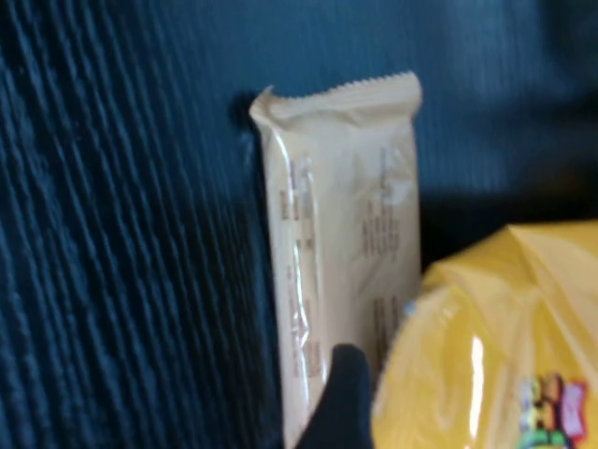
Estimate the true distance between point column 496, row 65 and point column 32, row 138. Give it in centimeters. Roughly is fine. roughly 17 cm
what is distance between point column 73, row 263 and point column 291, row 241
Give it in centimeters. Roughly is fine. Best guess: 7 cm.
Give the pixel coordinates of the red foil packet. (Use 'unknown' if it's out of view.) unknown
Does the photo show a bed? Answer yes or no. no
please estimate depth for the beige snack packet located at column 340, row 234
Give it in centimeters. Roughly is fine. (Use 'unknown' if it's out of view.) 19 cm, roughly.
